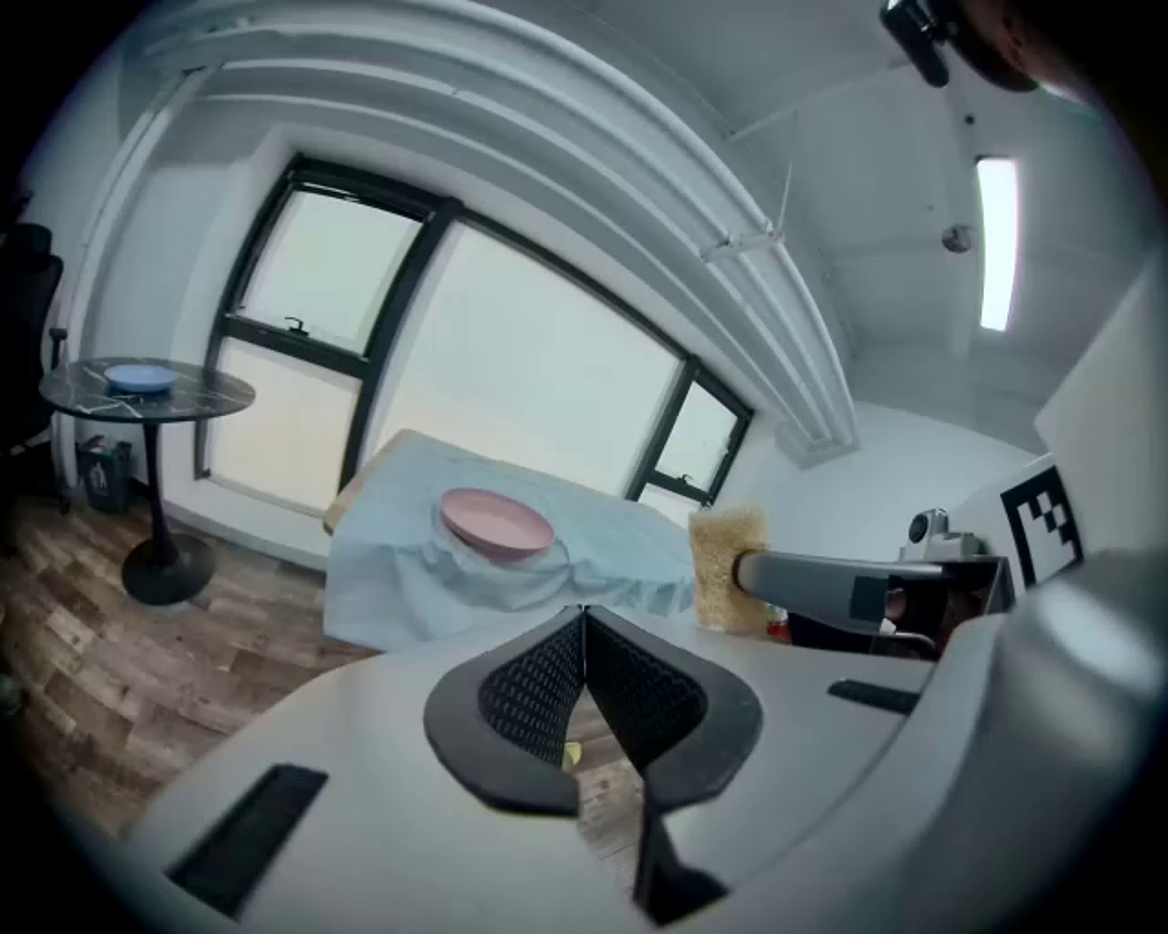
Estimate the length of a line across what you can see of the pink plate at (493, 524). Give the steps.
Physical size ≈ 23.4 cm
Edges: (442, 498), (543, 548)
Size in the image = √((543 - 442)² + (548 - 498)²) = 113 px
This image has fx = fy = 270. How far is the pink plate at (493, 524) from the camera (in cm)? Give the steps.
Depth = focal length · physical size / size in the image = 270 · 23.4 / 113 = 55.9 cm
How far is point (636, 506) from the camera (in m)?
1.413
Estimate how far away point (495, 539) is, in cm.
52.0
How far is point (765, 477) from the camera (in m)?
2.017
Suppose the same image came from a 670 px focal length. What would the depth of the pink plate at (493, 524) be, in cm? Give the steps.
Depth = focal length · physical size / size in the image = 670 · 23.4 / 113 = 138.7 cm
